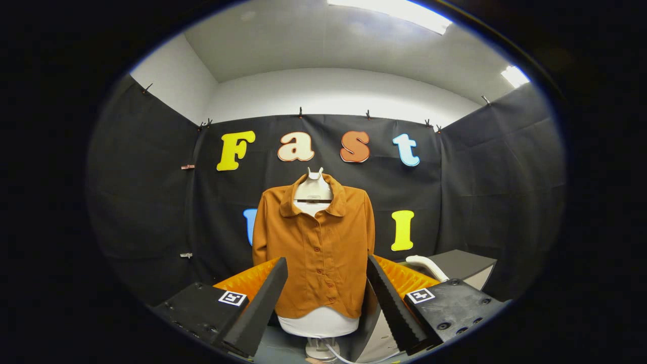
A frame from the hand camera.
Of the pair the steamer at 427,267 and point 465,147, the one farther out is point 465,147.
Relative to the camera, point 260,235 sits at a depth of 20.8 inches.
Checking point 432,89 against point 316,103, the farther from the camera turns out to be point 432,89.
